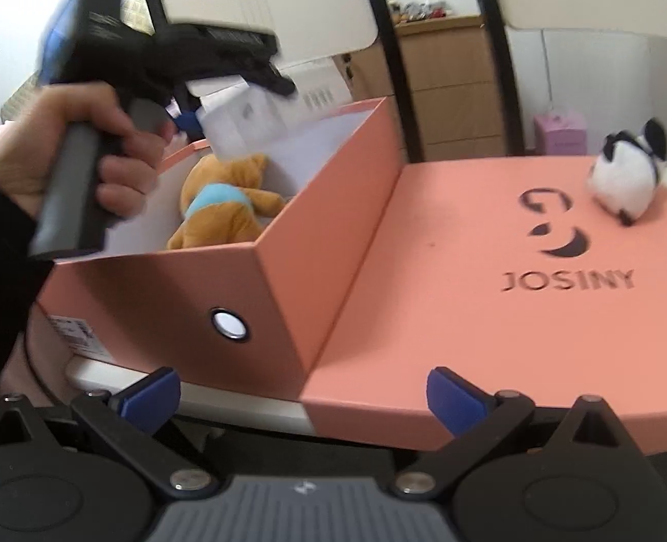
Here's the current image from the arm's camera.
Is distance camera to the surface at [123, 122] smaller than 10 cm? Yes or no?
No.
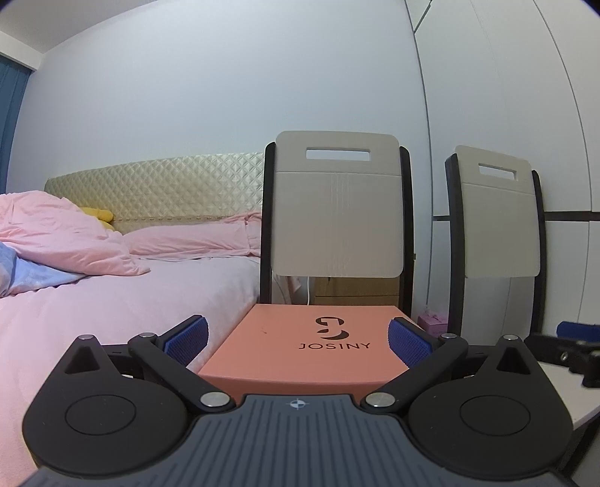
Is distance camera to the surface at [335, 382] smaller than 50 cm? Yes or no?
Yes.
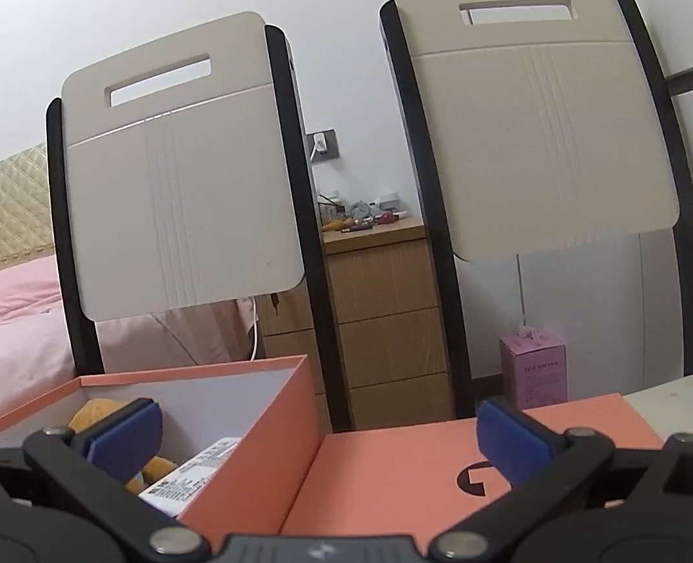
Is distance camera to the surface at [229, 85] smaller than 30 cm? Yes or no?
No.
